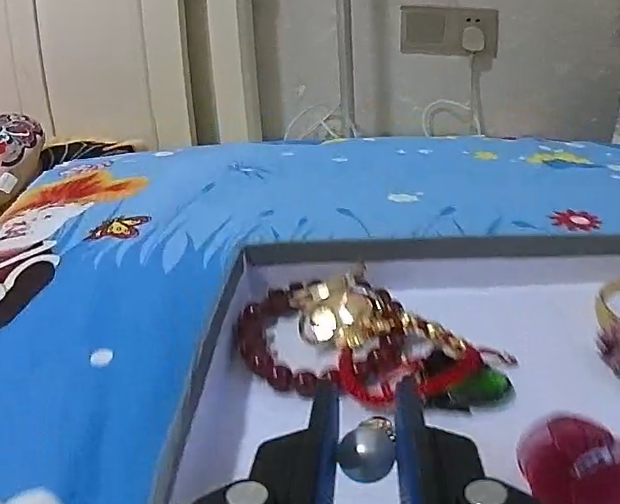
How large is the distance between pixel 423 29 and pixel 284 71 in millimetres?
262

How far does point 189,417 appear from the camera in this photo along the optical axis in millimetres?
178

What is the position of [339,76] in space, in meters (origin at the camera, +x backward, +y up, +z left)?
(-0.914, 0.319, -0.049)

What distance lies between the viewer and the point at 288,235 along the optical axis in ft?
1.128

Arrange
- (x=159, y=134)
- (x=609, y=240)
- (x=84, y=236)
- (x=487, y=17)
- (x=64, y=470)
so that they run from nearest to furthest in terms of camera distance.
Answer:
(x=64, y=470)
(x=609, y=240)
(x=84, y=236)
(x=487, y=17)
(x=159, y=134)

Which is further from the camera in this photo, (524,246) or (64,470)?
(524,246)

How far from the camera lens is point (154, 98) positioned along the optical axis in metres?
0.928

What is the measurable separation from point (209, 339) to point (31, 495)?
103mm

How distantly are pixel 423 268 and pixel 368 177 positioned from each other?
157 millimetres

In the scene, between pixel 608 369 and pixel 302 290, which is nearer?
pixel 608 369

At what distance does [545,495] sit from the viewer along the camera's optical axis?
144 mm

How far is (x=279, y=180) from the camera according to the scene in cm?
40.4

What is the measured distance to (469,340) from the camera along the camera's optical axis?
0.769 feet

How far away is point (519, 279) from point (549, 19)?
0.766 meters

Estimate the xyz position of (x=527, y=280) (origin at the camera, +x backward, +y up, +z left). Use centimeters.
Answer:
(-26.2, -1.5, -11.6)

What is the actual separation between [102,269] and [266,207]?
12.5 centimetres

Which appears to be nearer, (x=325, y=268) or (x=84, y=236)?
(x=325, y=268)

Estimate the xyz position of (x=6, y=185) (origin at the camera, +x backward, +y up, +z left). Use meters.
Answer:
(-0.643, 0.095, 0.430)

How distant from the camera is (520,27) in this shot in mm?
824

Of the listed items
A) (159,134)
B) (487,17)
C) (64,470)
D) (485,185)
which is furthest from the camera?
(159,134)

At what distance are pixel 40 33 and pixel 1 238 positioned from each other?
2.424 feet

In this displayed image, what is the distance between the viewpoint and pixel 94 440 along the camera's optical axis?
0.668 ft

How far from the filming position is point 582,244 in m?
0.254
